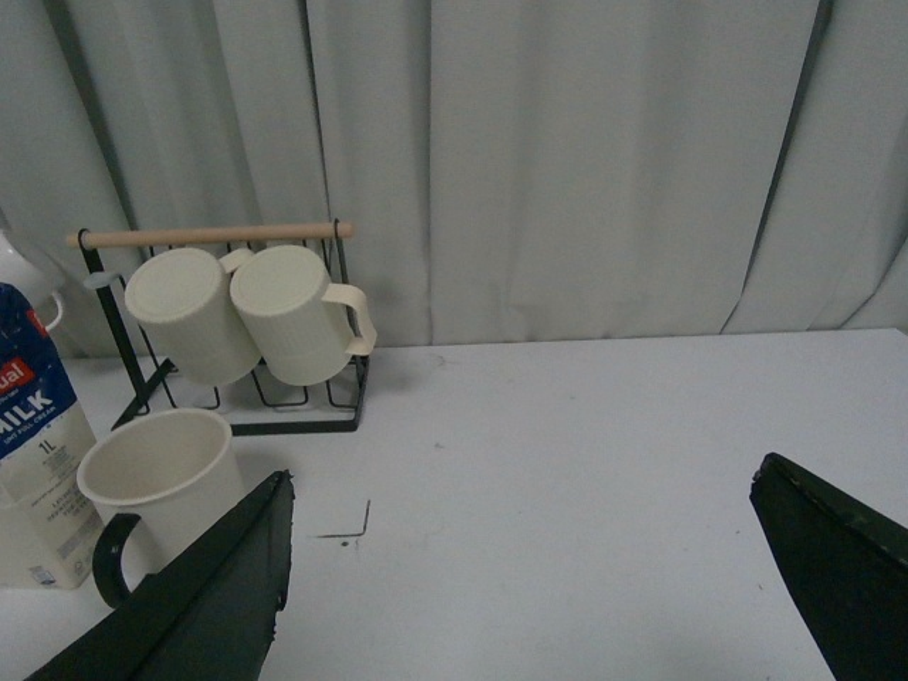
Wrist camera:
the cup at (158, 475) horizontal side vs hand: Left
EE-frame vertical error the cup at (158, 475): 22.1 cm down
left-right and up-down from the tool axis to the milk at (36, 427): 26.5 cm left, then 14.5 cm down
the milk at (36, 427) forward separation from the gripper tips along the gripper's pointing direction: 19.5 cm
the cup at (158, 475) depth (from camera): 41.6 cm
